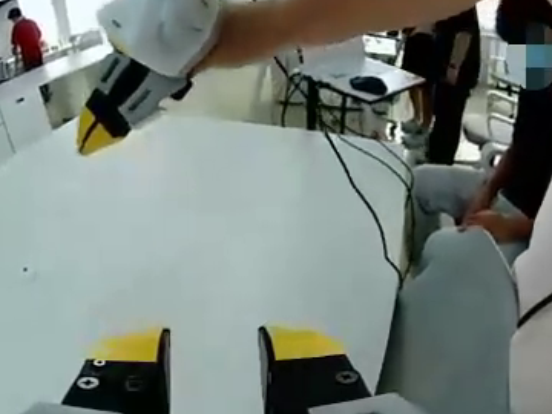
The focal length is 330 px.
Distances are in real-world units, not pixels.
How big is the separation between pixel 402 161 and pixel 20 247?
883 millimetres

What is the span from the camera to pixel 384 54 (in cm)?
188.9

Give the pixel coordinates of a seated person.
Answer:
(525, 117)

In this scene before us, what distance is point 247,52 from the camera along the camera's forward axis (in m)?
0.252

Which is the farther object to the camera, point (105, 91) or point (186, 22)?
point (105, 91)

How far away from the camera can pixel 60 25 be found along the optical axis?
454.1 cm

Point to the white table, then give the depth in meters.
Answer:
(170,223), 0.590 meters

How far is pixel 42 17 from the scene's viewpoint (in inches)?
169.82

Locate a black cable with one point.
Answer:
(362, 195)

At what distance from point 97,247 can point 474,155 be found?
2729 mm

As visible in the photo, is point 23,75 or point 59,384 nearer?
point 59,384

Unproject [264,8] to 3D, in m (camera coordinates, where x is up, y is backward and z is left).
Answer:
(0.165, -0.236, 0.003)

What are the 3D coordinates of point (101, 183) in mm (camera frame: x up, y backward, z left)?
(53, -702, 418)

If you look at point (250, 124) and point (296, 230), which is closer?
point (296, 230)

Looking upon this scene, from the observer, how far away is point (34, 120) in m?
1.942

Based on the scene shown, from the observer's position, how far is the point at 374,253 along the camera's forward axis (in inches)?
20.65

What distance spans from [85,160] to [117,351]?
0.876 metres

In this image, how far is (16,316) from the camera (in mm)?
379

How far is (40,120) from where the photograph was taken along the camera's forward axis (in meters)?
1.996

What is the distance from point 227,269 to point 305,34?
1.207 ft
